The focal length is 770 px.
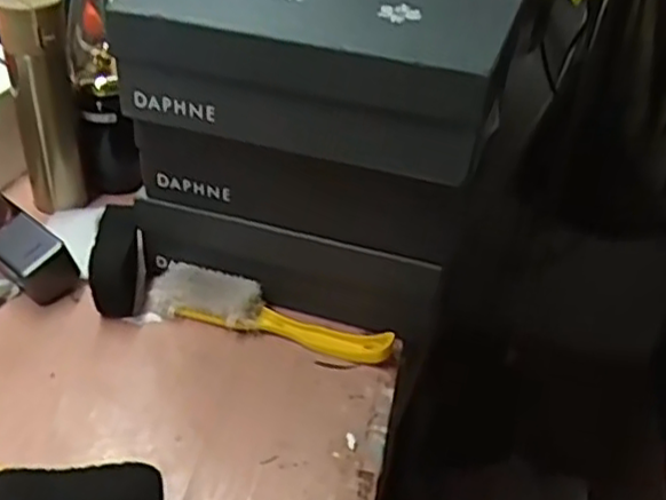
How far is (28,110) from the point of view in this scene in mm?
782

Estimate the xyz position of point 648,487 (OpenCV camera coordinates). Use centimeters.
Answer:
(47.3, 35.9, 118.4)

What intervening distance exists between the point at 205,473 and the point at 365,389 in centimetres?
15.8

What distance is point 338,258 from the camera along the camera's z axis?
2.284 ft

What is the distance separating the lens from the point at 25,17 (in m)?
0.704

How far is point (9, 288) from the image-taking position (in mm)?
728

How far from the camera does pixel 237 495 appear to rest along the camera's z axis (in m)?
0.577

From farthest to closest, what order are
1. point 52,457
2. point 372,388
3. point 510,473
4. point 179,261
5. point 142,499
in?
point 510,473, point 179,261, point 372,388, point 52,457, point 142,499

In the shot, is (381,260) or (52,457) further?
(381,260)

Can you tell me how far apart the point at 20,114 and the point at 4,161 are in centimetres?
6.5

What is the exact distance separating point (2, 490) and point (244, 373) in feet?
0.793

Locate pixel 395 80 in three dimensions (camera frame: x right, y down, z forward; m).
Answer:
(0.042, -0.115, 0.533)

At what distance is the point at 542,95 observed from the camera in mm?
893

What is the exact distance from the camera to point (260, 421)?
0.639 meters

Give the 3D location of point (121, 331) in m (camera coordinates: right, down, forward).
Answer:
(-0.197, 0.076, 0.705)

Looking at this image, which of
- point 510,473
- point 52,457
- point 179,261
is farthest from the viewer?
point 510,473

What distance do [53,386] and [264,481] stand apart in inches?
8.29

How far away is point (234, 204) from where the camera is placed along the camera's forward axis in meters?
0.686

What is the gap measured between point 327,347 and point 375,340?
45mm

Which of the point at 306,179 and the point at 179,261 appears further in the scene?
the point at 179,261

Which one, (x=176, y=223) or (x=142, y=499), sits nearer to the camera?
(x=142, y=499)

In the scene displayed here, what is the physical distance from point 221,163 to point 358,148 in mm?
136

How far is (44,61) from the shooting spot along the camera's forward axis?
2.407 ft
